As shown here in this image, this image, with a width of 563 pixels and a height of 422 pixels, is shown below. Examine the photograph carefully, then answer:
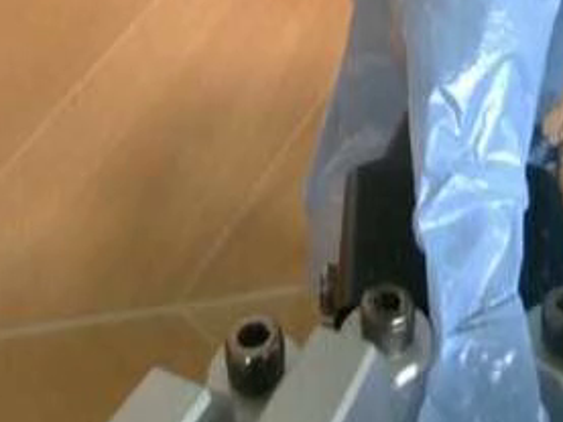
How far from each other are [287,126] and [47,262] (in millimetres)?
178

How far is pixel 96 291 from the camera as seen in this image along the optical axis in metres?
0.471

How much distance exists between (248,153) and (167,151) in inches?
2.31

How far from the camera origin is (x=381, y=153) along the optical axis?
0.125m

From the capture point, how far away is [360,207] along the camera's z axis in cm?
11.4

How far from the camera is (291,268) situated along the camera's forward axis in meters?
0.470

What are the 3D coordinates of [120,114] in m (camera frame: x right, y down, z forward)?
(-0.116, -0.055, 0.511)

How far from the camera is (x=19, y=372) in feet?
1.497

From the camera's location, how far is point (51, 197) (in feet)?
1.615

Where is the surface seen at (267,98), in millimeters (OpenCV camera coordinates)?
(-9, -65, 512)

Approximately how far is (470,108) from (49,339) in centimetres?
41.4

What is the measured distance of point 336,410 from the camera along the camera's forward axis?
0.251ft

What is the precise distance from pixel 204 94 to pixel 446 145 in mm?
433

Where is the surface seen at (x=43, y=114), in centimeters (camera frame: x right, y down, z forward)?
(-17.1, -5.4, 51.3)

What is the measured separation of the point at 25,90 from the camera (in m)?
0.520

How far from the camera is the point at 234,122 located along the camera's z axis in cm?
50.6

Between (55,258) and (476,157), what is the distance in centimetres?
42.5
